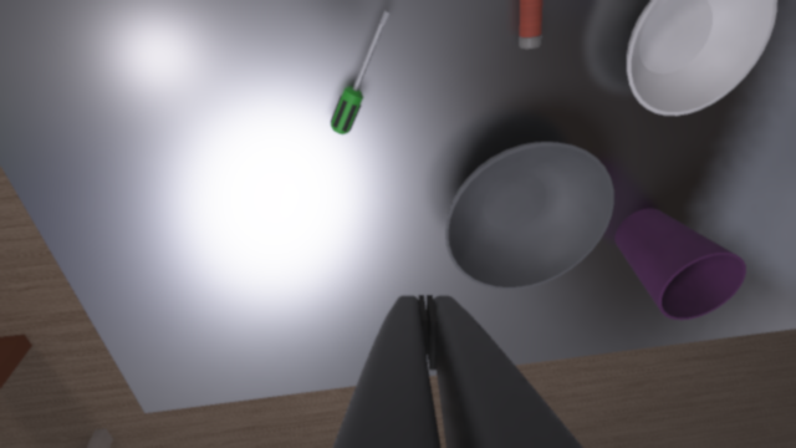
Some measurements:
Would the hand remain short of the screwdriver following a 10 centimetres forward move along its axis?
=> Yep
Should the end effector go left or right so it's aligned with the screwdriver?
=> Left
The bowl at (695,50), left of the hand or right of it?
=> Right
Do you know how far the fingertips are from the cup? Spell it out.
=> Thirty-nine centimetres
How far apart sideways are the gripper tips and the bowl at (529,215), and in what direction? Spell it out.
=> Fourteen centimetres right
